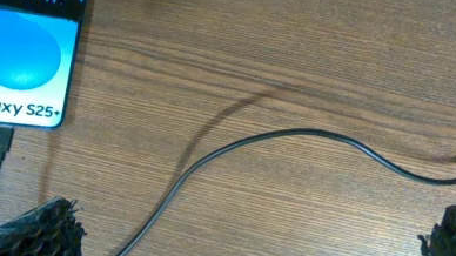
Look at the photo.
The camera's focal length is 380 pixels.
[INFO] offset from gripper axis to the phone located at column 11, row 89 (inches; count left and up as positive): 8.0, -2.4
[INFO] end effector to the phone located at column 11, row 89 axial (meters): 0.202
